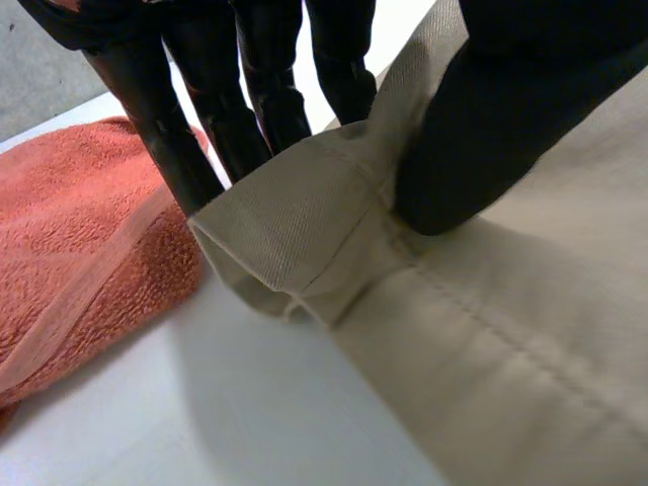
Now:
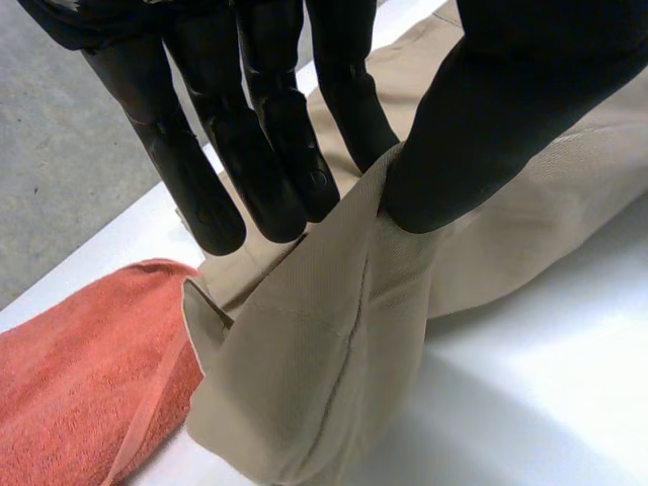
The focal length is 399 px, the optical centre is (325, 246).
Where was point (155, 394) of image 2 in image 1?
[98, 274]
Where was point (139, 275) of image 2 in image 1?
[119, 133]
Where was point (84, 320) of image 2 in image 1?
[31, 175]
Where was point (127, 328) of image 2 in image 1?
[86, 194]
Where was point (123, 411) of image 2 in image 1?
[37, 290]
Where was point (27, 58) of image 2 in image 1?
out of view
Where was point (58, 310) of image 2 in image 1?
out of view
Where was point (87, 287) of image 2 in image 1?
[45, 134]
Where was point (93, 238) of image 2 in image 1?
[77, 108]
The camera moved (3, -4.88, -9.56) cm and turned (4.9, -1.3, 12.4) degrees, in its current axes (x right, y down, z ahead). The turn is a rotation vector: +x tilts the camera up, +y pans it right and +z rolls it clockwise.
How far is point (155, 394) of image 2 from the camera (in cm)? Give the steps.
Same point in image 1: (98, 274)
Lens distortion: small
Corrected for the turn = (98, 274) rotated by (-4.9, 1.3, -12.4) degrees = (121, 355)
Parallax in y = 355 - 394 = -39 px
Pixels from centre = 355 - 246 = 109 px
Depth = (focal length * move down - pixels from centre * move ahead) / parallax = (399 * (-4.88) - 109 * (-9.56)) / (-39) = (-1947.12 - (-1042.04)) / (-39) = -905.08 / (-39) = 23.2 cm
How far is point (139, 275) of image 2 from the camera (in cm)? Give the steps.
Same point in image 1: (119, 133)
Lens distortion: small
Corrected for the turn = (119, 133) rotated by (-4.9, 1.3, -12.4) degrees = (118, 214)
Parallax in y = 214 - 275 = -61 px
Pixels from centre = 214 - 246 = -32 px
Depth = (focal length * move down - pixels from centre * move ahead) / parallax = (399 * (-4.88) - (-32) * (-9.56)) / (-61) = (-1947.12 - 305.92) / (-61) = -2253.04 / (-61) = 36.9 cm
